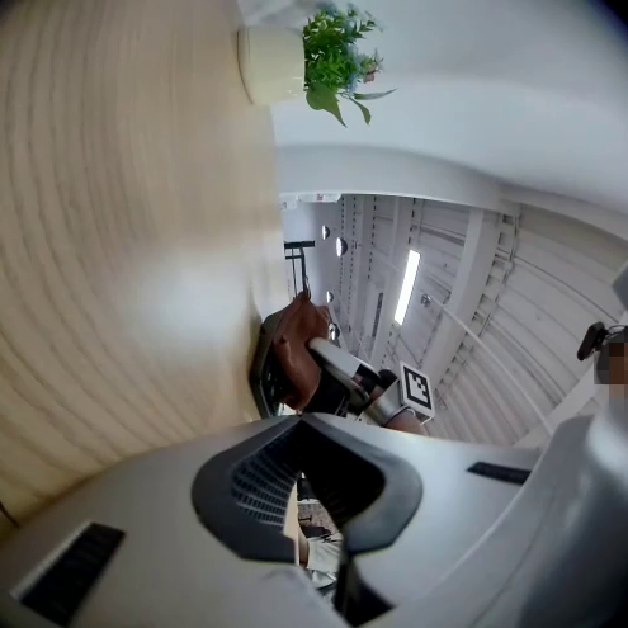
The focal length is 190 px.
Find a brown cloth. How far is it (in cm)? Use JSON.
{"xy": [305, 321], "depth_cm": 27.0}
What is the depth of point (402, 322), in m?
2.839
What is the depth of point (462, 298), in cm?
177.2
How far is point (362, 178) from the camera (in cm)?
100.6
